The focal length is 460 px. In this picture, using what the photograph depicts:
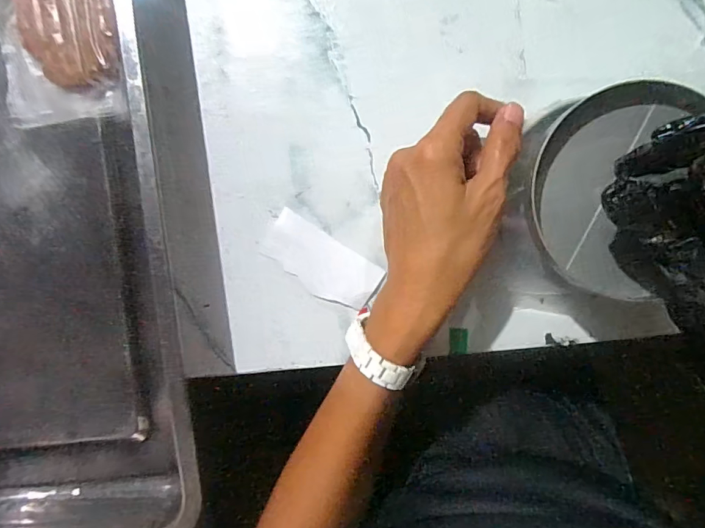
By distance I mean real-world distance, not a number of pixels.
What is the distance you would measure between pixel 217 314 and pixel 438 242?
0.553 ft

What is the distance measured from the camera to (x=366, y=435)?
275 mm

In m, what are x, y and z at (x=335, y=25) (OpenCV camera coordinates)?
(-0.011, -0.154, 0.298)

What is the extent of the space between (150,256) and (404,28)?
0.23 metres

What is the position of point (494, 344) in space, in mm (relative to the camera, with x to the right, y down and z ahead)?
(94, 53, 306)

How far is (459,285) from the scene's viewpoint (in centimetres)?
25.1

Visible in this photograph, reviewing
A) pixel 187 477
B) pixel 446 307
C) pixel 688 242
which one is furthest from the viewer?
pixel 187 477

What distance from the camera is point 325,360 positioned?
0.32 m

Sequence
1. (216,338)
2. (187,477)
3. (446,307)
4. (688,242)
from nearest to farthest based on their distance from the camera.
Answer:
1. (688,242)
2. (446,307)
3. (187,477)
4. (216,338)

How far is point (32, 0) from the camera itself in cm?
30.1

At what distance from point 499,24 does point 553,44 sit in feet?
0.12

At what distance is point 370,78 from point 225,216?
13.4 cm

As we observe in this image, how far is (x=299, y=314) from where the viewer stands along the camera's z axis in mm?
319

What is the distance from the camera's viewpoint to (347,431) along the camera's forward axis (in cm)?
27.6

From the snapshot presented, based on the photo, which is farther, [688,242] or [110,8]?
[110,8]

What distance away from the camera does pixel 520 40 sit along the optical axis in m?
0.29

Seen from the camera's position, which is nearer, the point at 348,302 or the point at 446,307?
the point at 446,307

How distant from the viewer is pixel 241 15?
1.005ft

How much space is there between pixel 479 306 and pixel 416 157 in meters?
0.12

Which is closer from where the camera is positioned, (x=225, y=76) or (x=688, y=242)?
(x=688, y=242)

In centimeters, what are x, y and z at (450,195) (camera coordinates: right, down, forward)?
(5.2, -3.7, 24.6)

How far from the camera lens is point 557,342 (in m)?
0.30

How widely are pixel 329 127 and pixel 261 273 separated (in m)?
0.11
